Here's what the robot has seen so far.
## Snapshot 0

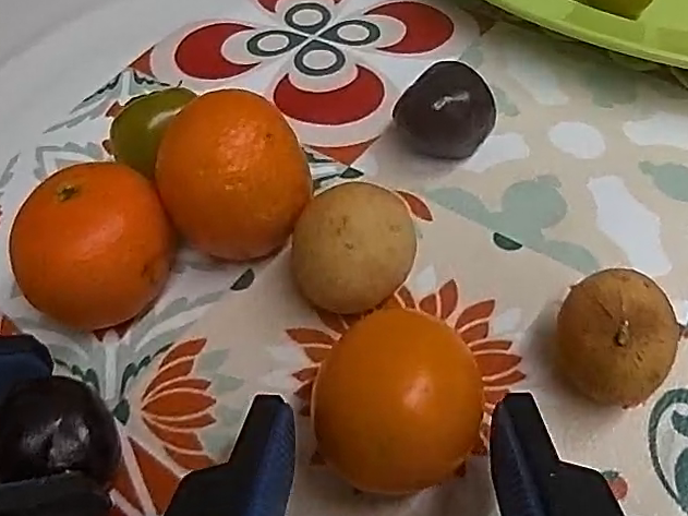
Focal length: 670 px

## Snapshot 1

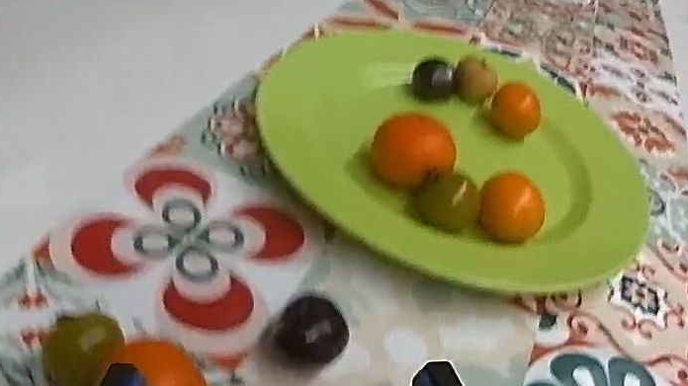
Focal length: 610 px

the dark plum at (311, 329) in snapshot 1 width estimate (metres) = 0.025
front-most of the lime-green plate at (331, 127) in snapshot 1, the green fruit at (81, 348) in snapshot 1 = green fruit
